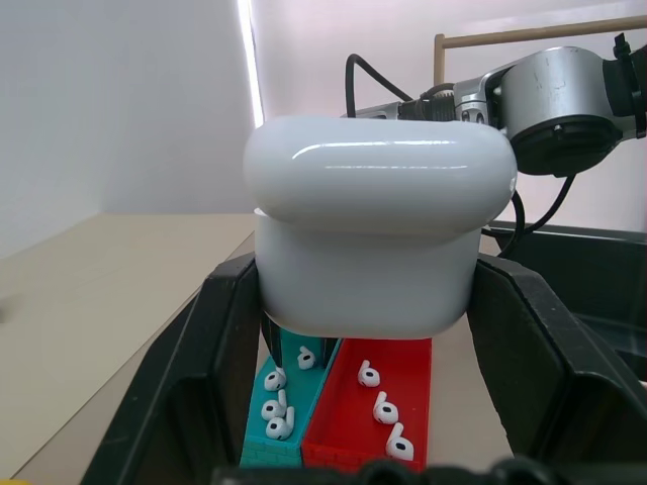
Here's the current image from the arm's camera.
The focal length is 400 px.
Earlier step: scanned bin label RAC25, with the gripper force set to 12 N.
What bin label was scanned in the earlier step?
RAC25
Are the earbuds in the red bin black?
No, the earbuds in the red bin are white.
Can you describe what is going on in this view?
A black gripper is holding a glossy white case above a pale table. Below it are a teal bin and a red bin with white earbuds in them. A silver and black robot arm and a dark container are visible on the right.
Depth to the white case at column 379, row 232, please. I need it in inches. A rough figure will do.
3
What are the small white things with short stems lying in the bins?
Wireless earbuds
